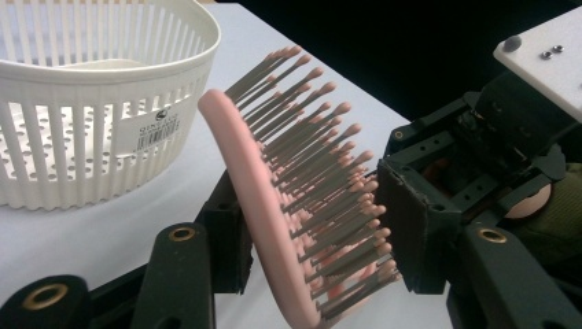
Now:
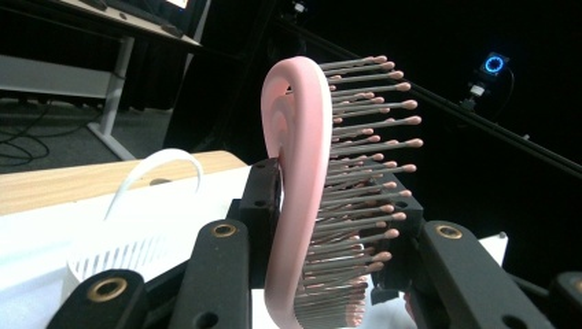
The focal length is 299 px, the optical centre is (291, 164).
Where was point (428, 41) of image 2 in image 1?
out of view
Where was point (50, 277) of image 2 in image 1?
out of view
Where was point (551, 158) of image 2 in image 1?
out of view
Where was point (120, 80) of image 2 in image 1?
out of view
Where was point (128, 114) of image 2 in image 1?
out of view
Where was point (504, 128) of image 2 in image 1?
out of view
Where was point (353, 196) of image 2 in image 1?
moved
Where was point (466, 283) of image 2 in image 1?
on the gripper
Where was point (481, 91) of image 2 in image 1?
out of view
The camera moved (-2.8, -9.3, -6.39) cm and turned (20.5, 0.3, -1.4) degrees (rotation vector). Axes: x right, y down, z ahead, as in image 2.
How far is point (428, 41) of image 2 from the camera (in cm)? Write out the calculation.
Same point in image 1: out of view, so can't triangulate
Depth by eye ≈ 121.1 cm
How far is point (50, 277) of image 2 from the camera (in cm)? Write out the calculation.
Same point in image 1: out of view, so can't triangulate
Depth by eye ≈ 26.6 cm
